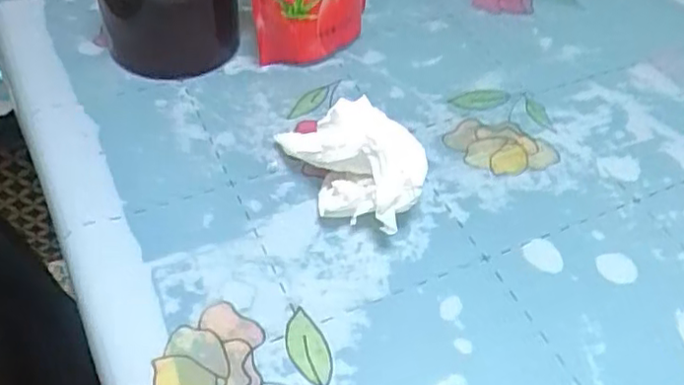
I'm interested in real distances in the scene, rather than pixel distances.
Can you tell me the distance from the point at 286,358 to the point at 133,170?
138 mm

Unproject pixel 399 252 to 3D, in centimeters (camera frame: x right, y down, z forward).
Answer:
(2.8, 2.9, 32.5)

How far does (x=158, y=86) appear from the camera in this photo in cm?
39.0

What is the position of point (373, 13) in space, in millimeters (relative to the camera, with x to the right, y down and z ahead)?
(22, -124, 459)

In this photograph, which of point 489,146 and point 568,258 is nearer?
point 568,258

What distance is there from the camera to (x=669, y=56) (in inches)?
17.93

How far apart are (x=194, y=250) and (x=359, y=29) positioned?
204 millimetres

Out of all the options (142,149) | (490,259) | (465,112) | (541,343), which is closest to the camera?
(541,343)

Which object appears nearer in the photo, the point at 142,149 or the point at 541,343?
the point at 541,343

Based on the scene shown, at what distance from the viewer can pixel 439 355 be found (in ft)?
0.944

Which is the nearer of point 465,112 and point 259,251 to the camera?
point 259,251

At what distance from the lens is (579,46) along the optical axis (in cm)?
45.9

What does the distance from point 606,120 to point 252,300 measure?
243mm

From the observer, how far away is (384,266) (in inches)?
12.58

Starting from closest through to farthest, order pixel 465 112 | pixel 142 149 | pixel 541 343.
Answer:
pixel 541 343 → pixel 142 149 → pixel 465 112

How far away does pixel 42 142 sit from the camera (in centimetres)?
36.2

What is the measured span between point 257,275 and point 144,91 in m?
0.149

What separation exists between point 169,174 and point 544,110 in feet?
0.747

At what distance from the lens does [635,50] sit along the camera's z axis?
1.495 ft

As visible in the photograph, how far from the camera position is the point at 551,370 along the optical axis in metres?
0.287

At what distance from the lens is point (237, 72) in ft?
1.348

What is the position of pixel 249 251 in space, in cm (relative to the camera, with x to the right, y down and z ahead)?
(-4.5, 2.8, 32.1)

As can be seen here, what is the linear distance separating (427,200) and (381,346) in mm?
88
